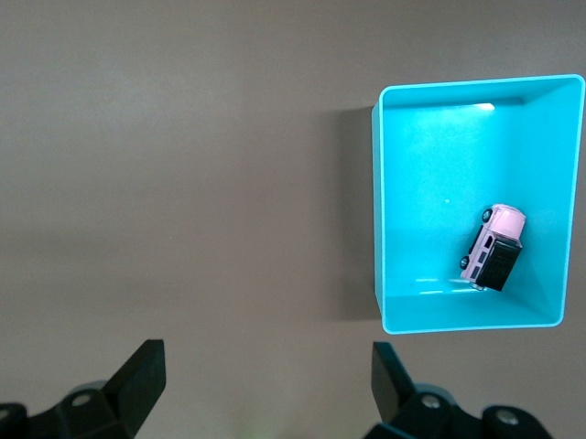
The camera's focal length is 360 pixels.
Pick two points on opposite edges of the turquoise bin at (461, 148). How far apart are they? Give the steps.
Physical size ≈ 31.9 cm
Edge pixels: (477, 80), (482, 328)
Size in the image = √((482 - 477)² + (328 - 80)²) = 248 px
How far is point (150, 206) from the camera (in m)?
0.556
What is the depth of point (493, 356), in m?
0.590
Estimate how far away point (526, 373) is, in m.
0.595
